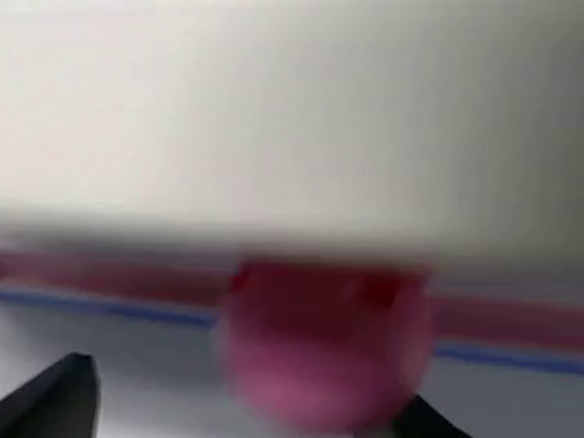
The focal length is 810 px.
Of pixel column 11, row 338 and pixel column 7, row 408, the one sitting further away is pixel column 11, row 338.
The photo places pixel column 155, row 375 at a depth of 8.3 inches.
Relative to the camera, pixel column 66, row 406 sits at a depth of 5.0 inches.
